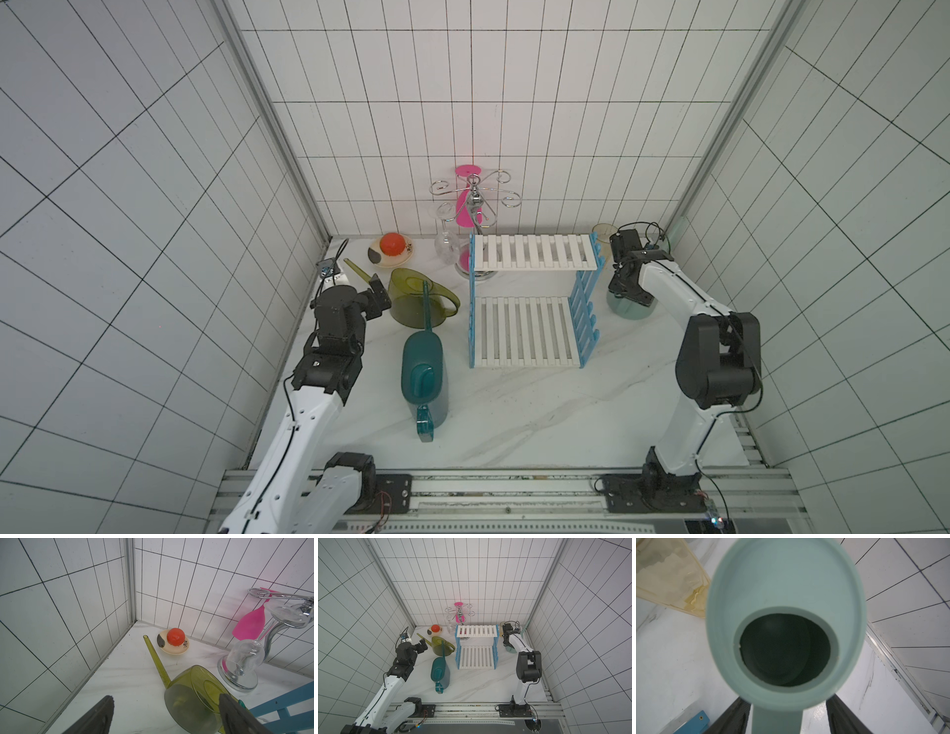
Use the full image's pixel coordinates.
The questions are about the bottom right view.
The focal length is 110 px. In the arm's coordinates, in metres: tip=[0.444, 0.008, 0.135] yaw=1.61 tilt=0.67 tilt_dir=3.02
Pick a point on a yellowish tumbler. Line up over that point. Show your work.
Yellowish tumbler: at (670, 575)
Spot straight below the gripper: (781, 676)
Error right in the image: about -0.120 m
Error up in the image: about 0.106 m
Image right, in the arm's axes = (cos(yaw), sin(yaw)) = (cos(1.61), sin(1.61)) = (-0.039, 0.999)
Image up, in the arm's axes = (-sin(yaw), cos(yaw)) = (-0.999, -0.039)
Move = error right * image right + error up * image up = -0.120 * (-0.039, 0.999) + 0.106 * (-0.999, -0.039) = (-0.101, -0.124) m
New position = tip + move = (0.444, 0.008) + (-0.101, -0.124) = (0.343, -0.116) m
Length of the move = sqrt((-0.101)^2 + (-0.124)^2) = 0.160 m
Lined up before the move (within 0.02 m)? 0.160 >= 0.02, so no
